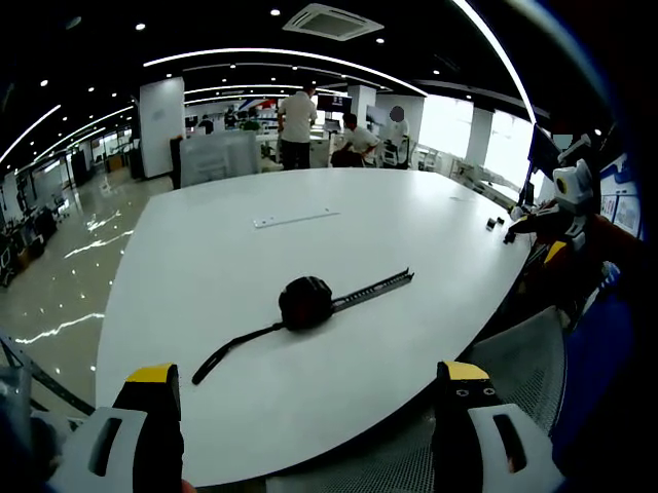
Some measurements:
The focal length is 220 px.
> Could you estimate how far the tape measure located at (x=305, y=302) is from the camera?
roughly 33.0 centimetres
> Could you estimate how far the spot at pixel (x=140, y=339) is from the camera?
roughly 28.7 centimetres
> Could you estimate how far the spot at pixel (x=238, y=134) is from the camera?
roughly 107.2 centimetres
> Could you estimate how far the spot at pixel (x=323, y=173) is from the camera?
roughly 115.3 centimetres
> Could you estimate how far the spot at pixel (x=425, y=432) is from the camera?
roughly 21.0 centimetres
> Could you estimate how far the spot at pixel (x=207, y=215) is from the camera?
roughly 67.7 centimetres
